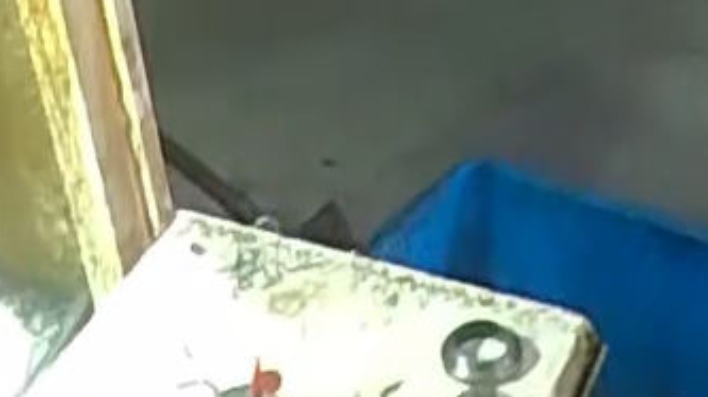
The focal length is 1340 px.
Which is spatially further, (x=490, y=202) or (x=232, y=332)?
(x=490, y=202)

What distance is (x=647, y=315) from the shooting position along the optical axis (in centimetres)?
169.2

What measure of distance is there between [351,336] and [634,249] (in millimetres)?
835

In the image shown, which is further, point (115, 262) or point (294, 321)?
point (115, 262)

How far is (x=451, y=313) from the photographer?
913 millimetres

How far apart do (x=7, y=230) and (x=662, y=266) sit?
0.823m

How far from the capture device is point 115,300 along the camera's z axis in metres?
0.964

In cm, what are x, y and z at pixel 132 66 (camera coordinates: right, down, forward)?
(-17.6, -10.5, 106.2)

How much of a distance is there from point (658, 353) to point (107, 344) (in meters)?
0.985

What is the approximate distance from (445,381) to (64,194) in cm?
44.6

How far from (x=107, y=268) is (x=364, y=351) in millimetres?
259

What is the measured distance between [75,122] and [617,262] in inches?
33.61

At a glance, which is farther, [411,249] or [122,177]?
[411,249]

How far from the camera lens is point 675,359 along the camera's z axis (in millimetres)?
1749

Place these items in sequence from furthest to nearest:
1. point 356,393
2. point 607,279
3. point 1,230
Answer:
point 607,279 → point 1,230 → point 356,393

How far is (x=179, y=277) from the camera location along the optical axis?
96.9 cm

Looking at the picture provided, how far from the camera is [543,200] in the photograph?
5.614 ft

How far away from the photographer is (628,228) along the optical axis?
1663 mm

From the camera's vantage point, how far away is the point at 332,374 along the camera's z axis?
0.893m

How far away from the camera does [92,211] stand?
104.7cm

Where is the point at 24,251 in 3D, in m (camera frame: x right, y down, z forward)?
(-0.314, 0.051, 1.272)

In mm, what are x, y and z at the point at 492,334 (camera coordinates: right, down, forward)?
(92, 91, 898)

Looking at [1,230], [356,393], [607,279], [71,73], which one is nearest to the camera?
[356,393]
